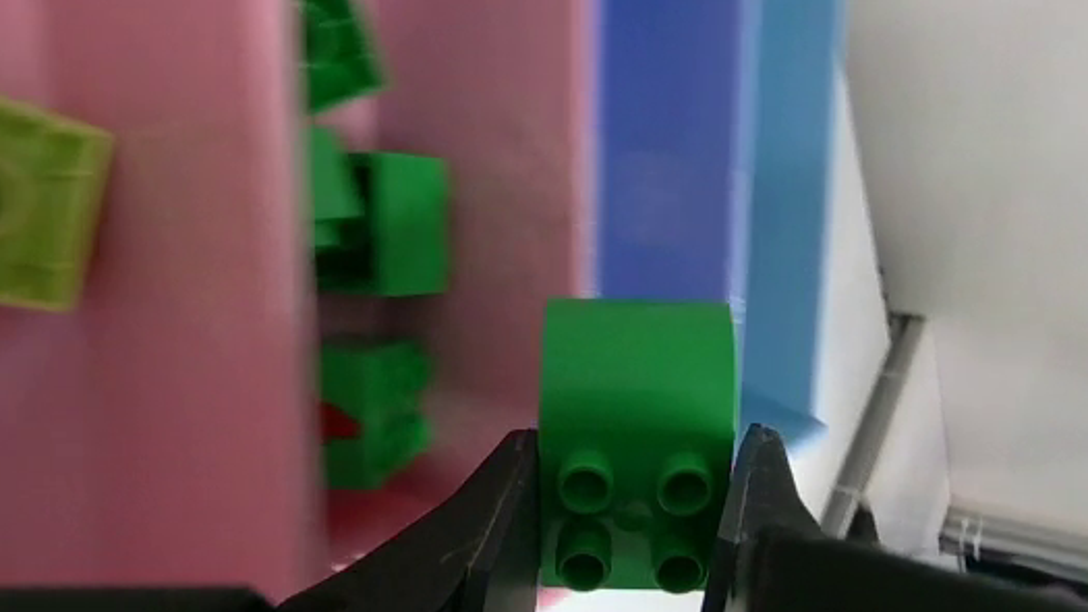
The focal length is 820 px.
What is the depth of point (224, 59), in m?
0.12
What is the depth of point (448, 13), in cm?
18.5
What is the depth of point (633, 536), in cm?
13.7
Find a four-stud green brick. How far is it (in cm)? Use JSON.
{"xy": [639, 380], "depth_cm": 13.1}
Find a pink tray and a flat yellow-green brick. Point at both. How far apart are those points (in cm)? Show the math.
Pink tray: pixel (512, 46), depth ≈ 17.9 cm
Flat yellow-green brick: pixel (23, 193), depth ≈ 13.1 cm
Gap across the image ≈ 8.5 cm
Depth gap = 17.9 - 13.1 = 4.8 cm
Total distance = √(gap across the image² + depth gap²) = √(8.5² + 4.8²) = 9.8 cm
